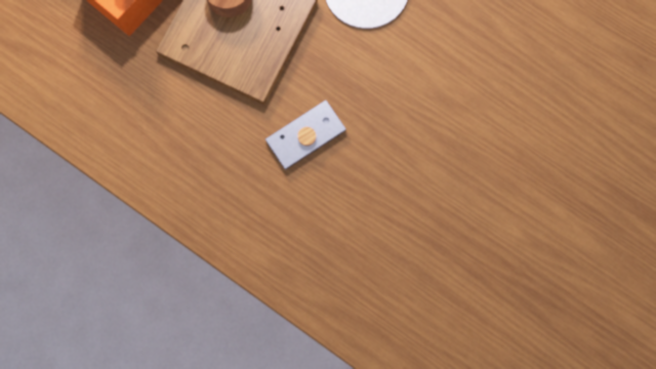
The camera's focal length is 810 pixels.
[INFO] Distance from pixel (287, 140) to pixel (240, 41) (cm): 11.3 cm
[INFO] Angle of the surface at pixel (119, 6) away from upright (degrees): 89°
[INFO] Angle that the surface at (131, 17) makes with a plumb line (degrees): 0°
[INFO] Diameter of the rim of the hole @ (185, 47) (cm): 0.8 cm
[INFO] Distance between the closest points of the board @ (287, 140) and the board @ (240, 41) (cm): 3.2 cm
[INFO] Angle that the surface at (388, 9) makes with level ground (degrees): 0°
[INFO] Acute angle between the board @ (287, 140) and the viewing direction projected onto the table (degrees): 58°
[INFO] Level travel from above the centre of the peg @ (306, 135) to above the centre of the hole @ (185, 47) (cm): 15.4 cm
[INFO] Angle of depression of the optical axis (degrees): 80°
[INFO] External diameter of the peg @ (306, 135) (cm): 1.8 cm
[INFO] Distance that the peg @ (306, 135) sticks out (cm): 0.6 cm
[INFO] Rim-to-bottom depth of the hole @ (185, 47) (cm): 0.3 cm
